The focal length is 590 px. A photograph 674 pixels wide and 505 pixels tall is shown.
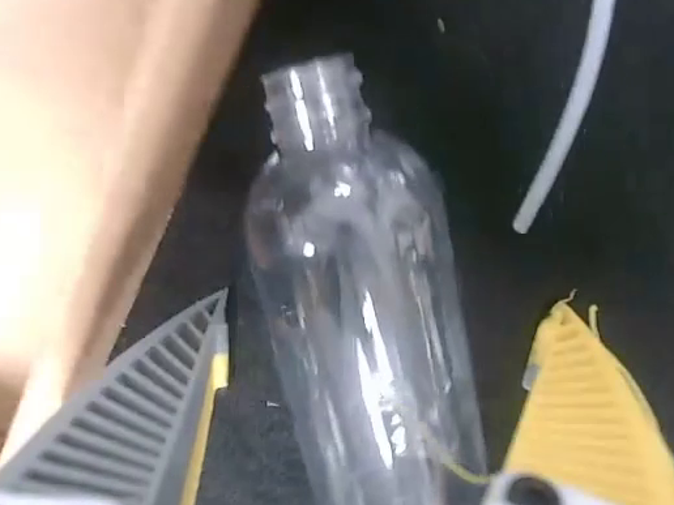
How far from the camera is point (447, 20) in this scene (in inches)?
5.25

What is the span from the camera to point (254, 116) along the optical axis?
5.51 inches

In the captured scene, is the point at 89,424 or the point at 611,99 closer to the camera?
the point at 89,424

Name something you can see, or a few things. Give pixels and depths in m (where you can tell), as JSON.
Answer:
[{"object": "cardboard box", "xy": [65, 116], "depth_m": 0.140}, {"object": "clear bottle", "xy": [352, 260]}]

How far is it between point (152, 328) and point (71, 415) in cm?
7.1

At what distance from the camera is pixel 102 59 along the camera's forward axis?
0.137 metres

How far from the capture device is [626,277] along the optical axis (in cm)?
15.4

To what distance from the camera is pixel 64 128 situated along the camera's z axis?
141mm

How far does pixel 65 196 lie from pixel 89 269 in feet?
0.205

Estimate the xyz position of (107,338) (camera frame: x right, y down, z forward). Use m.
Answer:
(-0.051, 0.019, 0.130)

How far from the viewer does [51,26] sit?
13.5cm

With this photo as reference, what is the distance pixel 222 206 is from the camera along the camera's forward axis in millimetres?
147

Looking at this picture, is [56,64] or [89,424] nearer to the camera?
[89,424]

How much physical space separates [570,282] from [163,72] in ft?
0.376

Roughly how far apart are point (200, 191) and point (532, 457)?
0.095 metres

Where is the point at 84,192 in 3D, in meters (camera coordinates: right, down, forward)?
(-0.064, -0.015, 0.146)

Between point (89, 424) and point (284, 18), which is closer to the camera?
point (89, 424)

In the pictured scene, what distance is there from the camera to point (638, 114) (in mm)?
140
